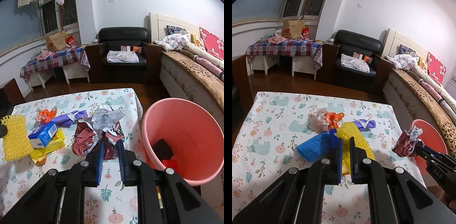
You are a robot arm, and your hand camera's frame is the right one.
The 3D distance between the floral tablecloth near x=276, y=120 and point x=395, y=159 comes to 33.8 centimeters.
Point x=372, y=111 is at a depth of 36.7 centimeters.
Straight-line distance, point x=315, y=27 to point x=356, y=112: 194.2 centimeters.
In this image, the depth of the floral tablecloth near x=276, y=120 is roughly 24.3 centimeters.
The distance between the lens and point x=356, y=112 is 34.4 centimeters.
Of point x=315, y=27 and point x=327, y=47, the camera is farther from point x=315, y=27.
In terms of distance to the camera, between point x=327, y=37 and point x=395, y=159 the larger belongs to point x=327, y=37.
